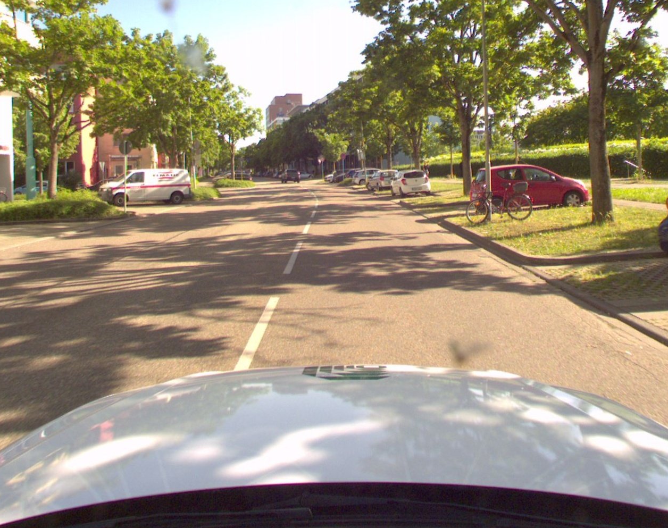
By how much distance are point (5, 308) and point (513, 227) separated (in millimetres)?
9718

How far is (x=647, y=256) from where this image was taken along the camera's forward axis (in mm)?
8099

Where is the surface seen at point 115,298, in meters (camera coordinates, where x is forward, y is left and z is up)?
(6.81, 2.78, -0.40)

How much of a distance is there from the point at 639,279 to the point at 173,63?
29.1 meters

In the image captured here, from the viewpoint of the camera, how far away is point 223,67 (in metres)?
33.7

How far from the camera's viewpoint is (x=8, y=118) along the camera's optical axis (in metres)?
33.3

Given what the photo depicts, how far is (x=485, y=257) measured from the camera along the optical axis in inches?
359

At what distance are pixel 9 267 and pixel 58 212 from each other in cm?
1024

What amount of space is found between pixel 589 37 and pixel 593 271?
6.22m

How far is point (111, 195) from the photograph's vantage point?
2657 centimetres

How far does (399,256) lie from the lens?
947 cm

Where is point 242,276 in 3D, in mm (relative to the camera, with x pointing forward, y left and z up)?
(7786, 1342, -149)

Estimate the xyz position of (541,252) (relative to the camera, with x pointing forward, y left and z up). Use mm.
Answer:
(8770, -3510, 216)

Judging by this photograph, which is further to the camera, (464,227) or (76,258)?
(464,227)

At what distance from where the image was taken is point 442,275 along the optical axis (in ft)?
25.3

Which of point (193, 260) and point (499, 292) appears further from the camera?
point (193, 260)

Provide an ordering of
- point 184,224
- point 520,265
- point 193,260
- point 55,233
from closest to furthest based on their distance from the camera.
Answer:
point 520,265
point 193,260
point 55,233
point 184,224

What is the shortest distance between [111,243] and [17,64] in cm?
999

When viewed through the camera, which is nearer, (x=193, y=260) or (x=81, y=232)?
(x=193, y=260)

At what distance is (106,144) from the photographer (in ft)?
200

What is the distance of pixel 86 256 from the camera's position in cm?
1071

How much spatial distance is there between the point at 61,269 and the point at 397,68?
50.8 feet

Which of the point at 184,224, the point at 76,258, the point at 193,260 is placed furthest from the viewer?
the point at 184,224
